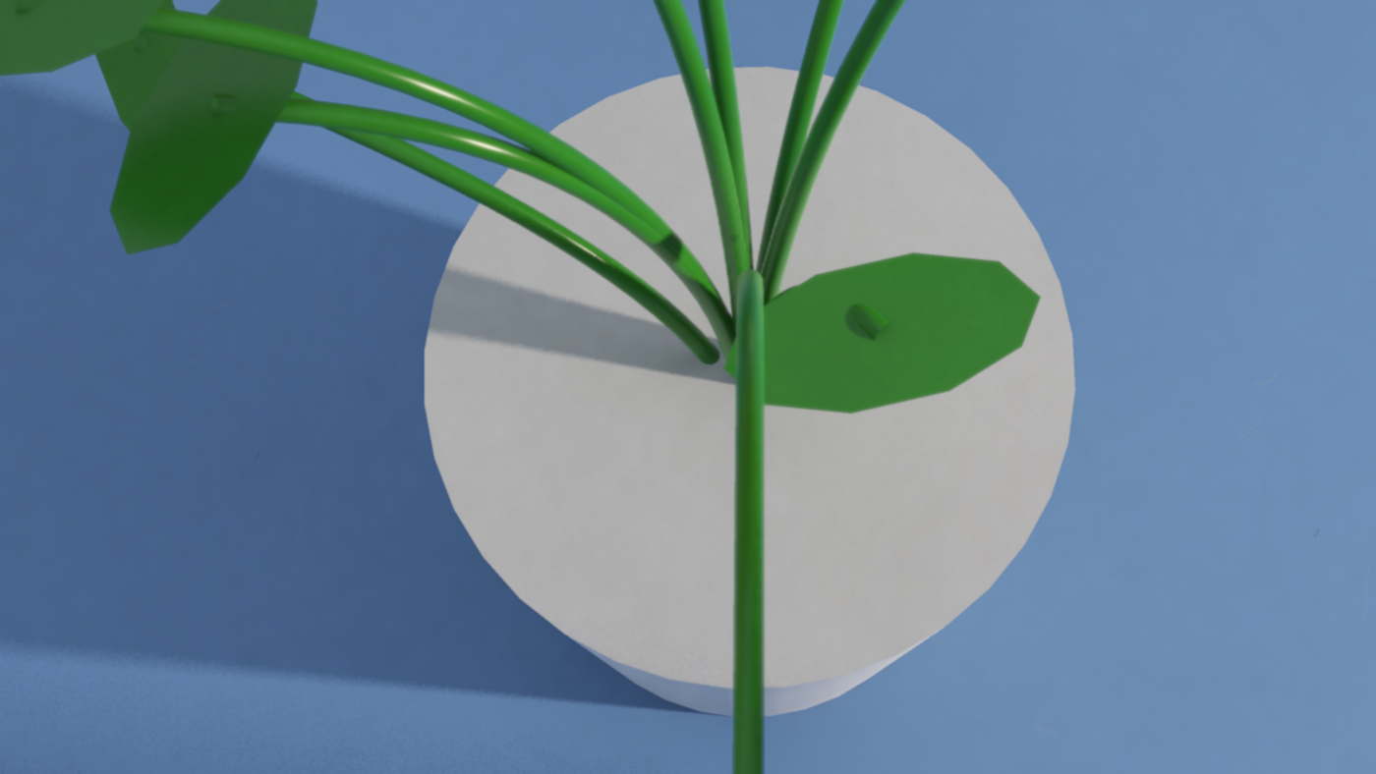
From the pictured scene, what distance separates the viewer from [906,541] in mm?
720

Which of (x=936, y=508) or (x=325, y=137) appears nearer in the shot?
(x=936, y=508)

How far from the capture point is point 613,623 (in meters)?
0.72

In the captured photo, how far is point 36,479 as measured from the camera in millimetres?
840

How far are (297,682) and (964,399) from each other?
0.18 m

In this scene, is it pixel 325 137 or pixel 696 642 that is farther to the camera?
pixel 325 137

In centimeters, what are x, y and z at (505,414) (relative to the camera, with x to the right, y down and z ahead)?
(-3.4, 0.5, 72.9)

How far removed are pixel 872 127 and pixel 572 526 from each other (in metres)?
0.10

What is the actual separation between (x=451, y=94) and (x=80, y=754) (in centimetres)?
26.6

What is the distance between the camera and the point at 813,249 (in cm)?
73.7

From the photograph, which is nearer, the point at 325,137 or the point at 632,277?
the point at 632,277

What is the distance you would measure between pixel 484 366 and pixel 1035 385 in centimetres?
10.3

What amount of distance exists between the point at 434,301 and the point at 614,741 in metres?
0.13

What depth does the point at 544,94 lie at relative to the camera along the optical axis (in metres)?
0.86

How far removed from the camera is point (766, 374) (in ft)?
2.09

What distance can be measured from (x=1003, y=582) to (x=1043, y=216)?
8.4cm

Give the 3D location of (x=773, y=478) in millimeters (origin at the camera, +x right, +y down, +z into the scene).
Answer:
(16, 17, 724)

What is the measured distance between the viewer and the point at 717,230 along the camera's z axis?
2.424ft

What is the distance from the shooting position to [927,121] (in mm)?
745

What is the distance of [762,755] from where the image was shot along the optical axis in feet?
1.59

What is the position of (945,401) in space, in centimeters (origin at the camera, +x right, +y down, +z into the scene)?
(4.8, 0.3, 72.8)
